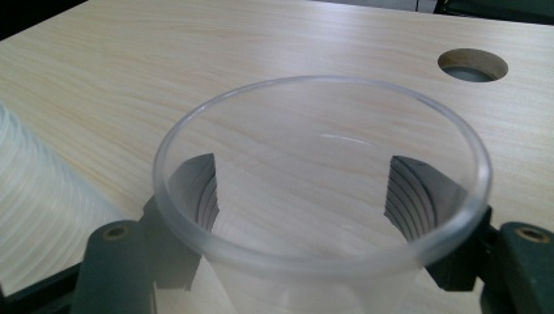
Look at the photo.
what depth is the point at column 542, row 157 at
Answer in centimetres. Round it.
I'd say 16 cm.
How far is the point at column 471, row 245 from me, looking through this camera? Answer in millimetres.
Its depth is about 70 mm.
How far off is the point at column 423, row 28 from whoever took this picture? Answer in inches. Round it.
About 11 in from the camera.
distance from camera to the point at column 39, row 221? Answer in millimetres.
Depth: 99 mm.
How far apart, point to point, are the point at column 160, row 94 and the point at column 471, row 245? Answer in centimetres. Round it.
I get 25 cm.
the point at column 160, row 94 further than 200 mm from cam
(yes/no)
yes
